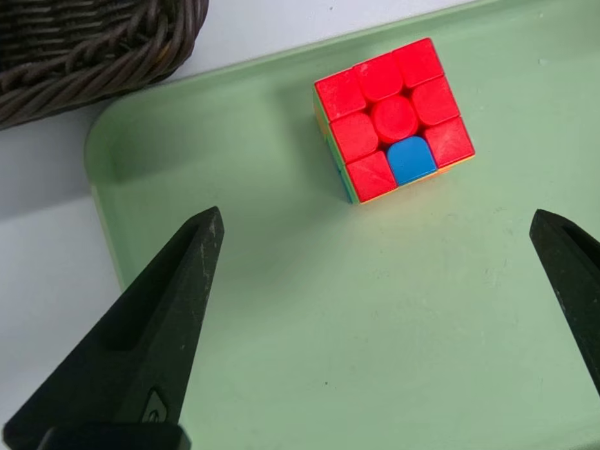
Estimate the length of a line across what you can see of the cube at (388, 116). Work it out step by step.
Actual size ≈ 5.6 cm
Edges: (366, 60), (414, 181)
Size in pixels = √((414 − 366)² + (181 − 60)²) = 130 px
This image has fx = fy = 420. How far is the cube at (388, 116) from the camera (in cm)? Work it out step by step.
Distance from the camera = focal length × actual size ÷ size in pixels = 420 × 5.6 ÷ 130 = 18.1 cm
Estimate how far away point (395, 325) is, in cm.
23.5
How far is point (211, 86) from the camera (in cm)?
22.9
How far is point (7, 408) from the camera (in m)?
0.231
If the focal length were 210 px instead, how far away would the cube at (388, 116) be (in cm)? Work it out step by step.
Distance from the camera = focal length × actual size ÷ size in pixels = 210 × 5.6 ÷ 130 = 9.0 cm
